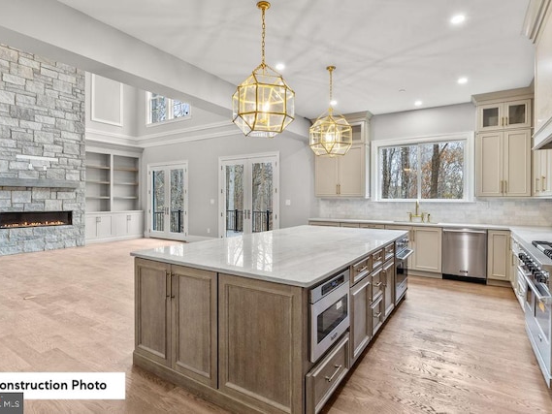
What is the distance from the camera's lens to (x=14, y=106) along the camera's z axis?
7.04m

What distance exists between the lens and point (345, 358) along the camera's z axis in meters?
2.32

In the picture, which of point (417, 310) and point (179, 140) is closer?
point (417, 310)

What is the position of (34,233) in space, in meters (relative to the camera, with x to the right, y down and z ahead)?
(-5.52, 0.60, 7.38)

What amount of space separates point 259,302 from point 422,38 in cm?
326

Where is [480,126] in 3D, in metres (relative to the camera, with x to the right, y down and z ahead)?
(3.29, -1.30, 5.42)

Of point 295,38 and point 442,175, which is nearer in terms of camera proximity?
point 295,38

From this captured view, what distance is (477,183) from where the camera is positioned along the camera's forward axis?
5455 mm

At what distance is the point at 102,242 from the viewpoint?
29.4 ft

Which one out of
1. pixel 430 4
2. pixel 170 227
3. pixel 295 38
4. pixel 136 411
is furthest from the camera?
pixel 170 227

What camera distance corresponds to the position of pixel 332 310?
81.0 inches

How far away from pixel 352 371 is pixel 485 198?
14.3 feet

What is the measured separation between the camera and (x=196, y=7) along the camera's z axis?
2.87 m

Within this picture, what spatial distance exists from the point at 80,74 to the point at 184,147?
123 inches

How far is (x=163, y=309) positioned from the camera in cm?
230

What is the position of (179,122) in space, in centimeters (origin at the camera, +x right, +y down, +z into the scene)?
(-276, -242, 941)

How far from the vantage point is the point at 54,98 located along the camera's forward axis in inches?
306

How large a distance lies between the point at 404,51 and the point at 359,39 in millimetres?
668

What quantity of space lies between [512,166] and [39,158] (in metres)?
9.40

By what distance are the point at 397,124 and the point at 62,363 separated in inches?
247

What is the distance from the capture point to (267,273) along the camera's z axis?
1864mm

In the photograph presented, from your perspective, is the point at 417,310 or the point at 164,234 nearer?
the point at 417,310

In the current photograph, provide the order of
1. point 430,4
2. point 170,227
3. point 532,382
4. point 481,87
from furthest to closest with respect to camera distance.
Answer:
1. point 170,227
2. point 481,87
3. point 430,4
4. point 532,382
